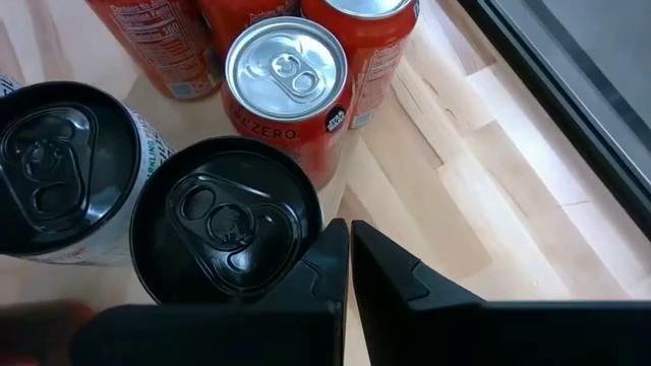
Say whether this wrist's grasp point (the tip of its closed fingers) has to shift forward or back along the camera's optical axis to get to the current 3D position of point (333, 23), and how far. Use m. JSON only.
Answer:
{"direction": "forward", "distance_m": 0.056}

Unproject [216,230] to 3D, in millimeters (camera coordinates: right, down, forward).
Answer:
(-33, 15, 103)

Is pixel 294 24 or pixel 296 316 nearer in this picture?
pixel 296 316

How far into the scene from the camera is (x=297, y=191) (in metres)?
0.115

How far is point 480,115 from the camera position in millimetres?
333

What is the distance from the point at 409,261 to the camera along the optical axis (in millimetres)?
74

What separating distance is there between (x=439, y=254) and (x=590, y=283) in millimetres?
136

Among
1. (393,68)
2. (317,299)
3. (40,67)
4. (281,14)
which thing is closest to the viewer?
(317,299)

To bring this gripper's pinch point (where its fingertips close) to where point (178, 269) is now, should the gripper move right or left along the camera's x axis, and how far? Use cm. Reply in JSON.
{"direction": "left", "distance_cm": 5.4}

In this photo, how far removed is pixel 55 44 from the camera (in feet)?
1.106

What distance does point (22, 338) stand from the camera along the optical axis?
0.731ft

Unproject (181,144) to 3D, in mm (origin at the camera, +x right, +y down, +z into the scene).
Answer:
(-114, -30, 266)

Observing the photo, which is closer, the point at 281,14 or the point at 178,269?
the point at 178,269

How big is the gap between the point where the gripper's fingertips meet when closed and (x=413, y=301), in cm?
5.1

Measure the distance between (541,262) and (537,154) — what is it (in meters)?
0.106

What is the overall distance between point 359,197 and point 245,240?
0.209 metres

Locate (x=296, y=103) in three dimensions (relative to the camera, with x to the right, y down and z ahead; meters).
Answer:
(-0.011, -0.034, 0.143)

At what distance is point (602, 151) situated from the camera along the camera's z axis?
311 millimetres

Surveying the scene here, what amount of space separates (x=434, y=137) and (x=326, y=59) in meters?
0.205

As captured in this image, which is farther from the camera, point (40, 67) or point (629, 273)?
point (40, 67)

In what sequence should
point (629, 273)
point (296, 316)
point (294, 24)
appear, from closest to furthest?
point (296, 316) < point (294, 24) < point (629, 273)

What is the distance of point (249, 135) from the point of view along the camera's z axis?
0.503 feet

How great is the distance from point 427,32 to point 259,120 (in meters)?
0.293

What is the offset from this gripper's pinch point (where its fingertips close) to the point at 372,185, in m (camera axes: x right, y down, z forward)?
(0.036, -0.015, 0.198)

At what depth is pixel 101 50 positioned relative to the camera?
33.7 centimetres

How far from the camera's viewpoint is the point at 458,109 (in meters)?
0.333

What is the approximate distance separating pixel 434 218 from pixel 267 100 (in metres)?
0.214
